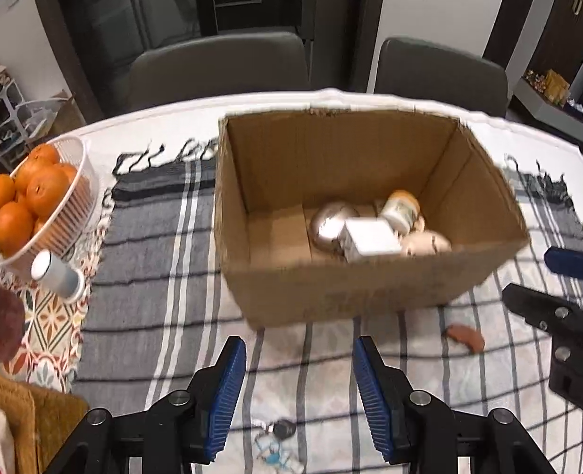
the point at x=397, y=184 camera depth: 32.6 centimetres
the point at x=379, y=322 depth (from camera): 28.6 centimetres
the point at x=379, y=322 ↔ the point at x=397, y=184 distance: 16.2 centimetres
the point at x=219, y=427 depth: 7.0 centimetres
